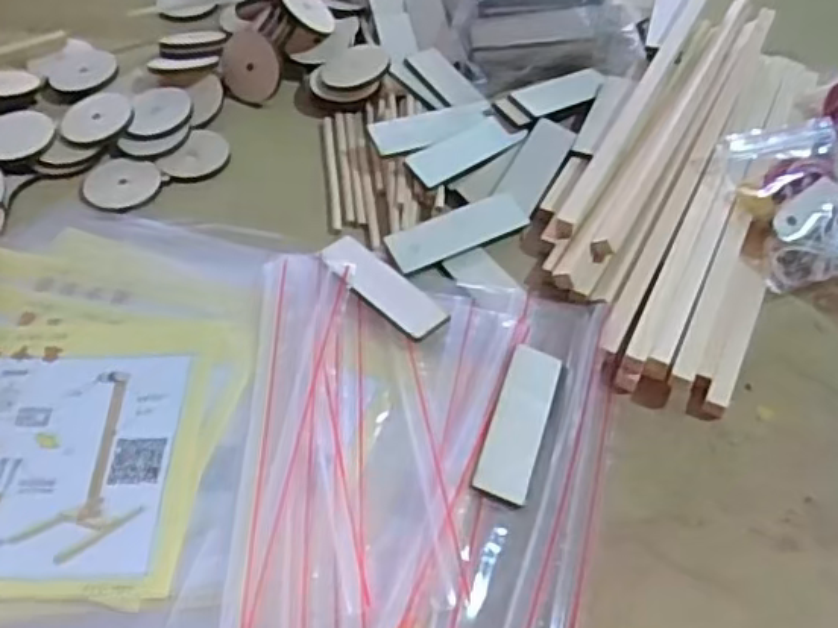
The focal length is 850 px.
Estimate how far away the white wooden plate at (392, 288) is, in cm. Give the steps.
Edges: (332, 243), (435, 330)
Actual size ≈ 6.9 cm
Apparent size = sqrt((435 - 332)^2 + (330 - 243)^2) = 135 px
Distance from the camera = focal length * actual size / apparent size = 850 * 6.9 / 135 = 43.4 cm
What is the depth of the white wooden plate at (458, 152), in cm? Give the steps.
Edges: (420, 182), (524, 131)
Actual size ≈ 6.7 cm
Apparent size = sqrt((524 - 420)^2 + (182 - 131)^2) = 116 px
Distance from the camera = focal length * actual size / apparent size = 850 * 6.7 / 116 = 49.1 cm
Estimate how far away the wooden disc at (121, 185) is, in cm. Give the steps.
Edges: (80, 185), (161, 185)
Actual size ≈ 4.7 cm
Apparent size = 161 - 80 = 81 px
Distance from the camera = focal length * actual size / apparent size = 850 * 4.7 / 81 = 49.3 cm
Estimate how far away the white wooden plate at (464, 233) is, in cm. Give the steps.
Edges: (391, 257), (520, 208)
Actual size ≈ 7.4 cm
Apparent size = sqrt((520 - 391)^2 + (257 - 208)^2) = 138 px
Distance from the camera = focal length * actual size / apparent size = 850 * 7.4 / 138 = 45.6 cm
